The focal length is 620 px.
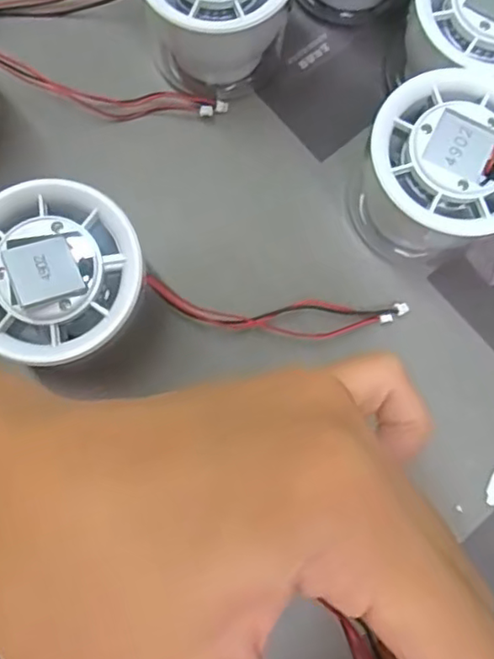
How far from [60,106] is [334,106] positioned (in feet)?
0.38

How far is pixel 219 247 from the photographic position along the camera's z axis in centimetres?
24.7

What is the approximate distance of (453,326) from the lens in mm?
243

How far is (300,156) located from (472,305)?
3.55 inches

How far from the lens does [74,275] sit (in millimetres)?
183

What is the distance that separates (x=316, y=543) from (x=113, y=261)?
0.382ft

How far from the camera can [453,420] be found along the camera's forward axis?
0.780ft

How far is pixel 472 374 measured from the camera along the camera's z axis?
24.1 centimetres

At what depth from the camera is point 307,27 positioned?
0.856 ft

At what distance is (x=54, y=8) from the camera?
0.840 ft

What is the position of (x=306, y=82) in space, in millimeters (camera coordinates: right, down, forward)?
(26, -107, 259)

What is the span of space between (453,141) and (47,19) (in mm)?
183

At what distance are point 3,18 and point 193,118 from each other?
9.7 cm

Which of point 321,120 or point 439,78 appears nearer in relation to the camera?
point 439,78

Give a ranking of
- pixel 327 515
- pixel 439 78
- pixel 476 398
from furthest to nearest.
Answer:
pixel 476 398, pixel 439 78, pixel 327 515

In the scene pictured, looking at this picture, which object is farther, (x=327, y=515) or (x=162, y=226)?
(x=162, y=226)

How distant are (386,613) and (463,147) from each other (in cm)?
14.8

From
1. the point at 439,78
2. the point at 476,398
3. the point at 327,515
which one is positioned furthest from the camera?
the point at 476,398

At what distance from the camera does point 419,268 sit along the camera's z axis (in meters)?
0.25

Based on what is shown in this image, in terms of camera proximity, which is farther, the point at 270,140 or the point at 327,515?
the point at 270,140

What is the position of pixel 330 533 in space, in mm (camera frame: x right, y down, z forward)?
(13, 32, 103)

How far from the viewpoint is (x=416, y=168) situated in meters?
0.20

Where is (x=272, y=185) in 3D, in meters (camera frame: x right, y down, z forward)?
(0.010, -0.060, 0.250)
